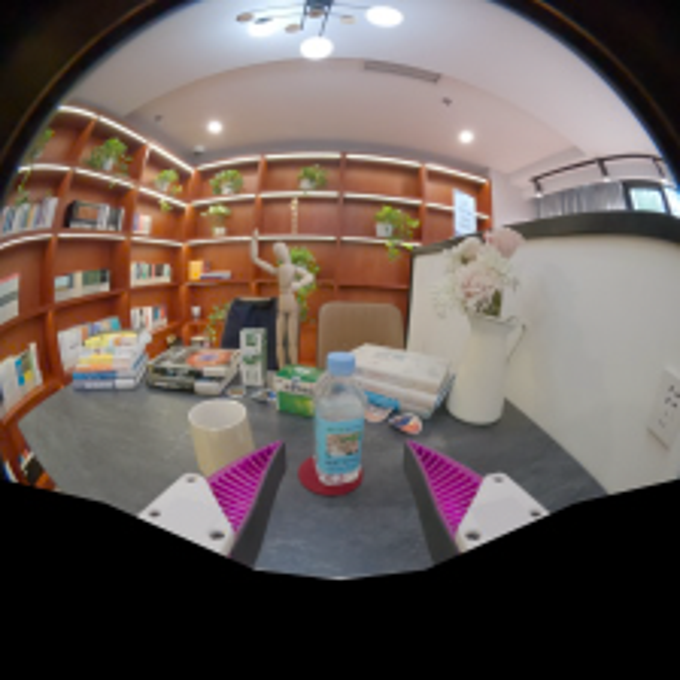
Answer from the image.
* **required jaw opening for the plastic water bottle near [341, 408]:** 4.9 centimetres
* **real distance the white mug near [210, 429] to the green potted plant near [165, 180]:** 252.5 centimetres
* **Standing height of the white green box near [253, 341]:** 12.6 centimetres
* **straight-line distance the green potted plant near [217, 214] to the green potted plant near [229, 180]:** 35.3 centimetres
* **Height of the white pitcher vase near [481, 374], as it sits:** 19.4 centimetres
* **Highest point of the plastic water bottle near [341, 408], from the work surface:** 17.0 centimetres
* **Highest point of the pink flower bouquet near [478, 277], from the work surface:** 36.0 centimetres
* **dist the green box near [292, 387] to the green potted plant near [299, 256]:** 194.8 centimetres
